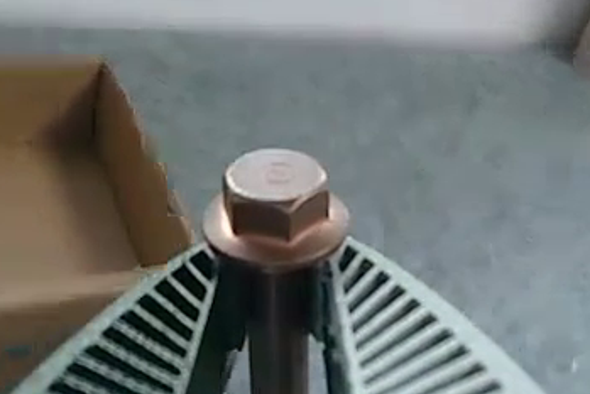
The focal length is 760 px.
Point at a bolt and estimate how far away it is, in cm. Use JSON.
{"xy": [274, 186], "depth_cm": 11.2}
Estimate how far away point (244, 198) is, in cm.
11.0
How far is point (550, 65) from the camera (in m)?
0.703
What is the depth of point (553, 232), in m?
0.459
